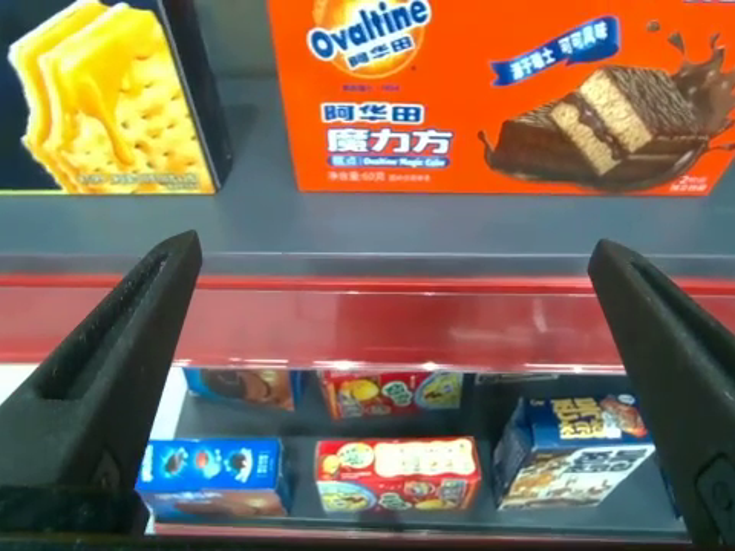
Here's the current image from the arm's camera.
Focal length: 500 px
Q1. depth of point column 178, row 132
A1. 232mm

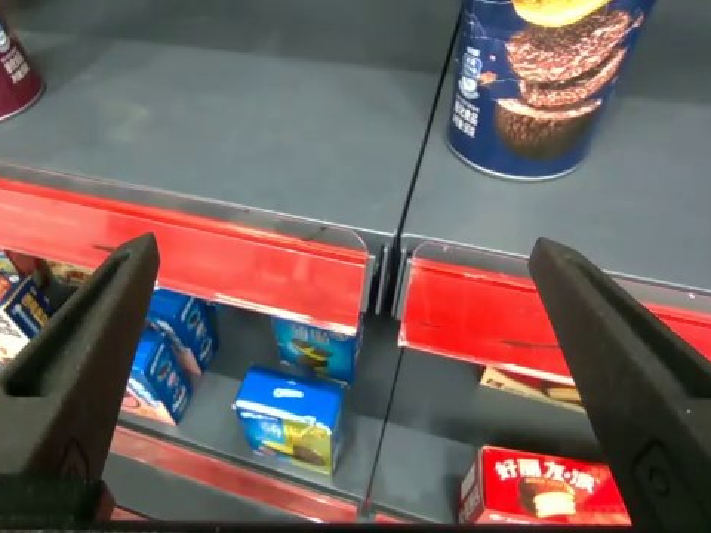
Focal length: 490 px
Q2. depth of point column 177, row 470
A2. 566mm

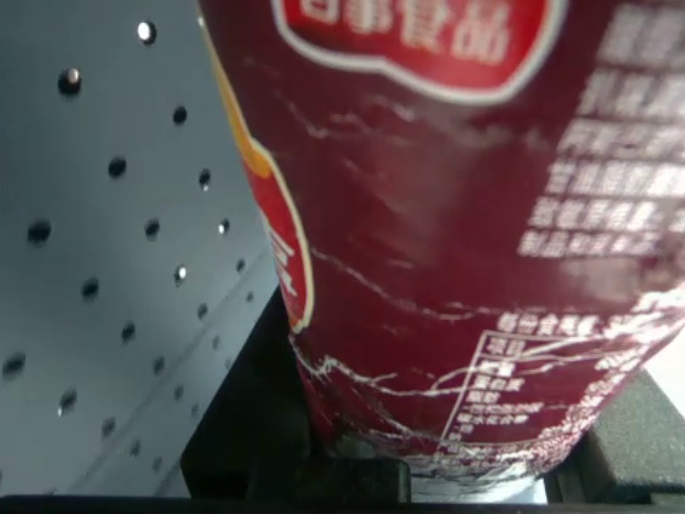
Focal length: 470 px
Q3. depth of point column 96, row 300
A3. 130mm

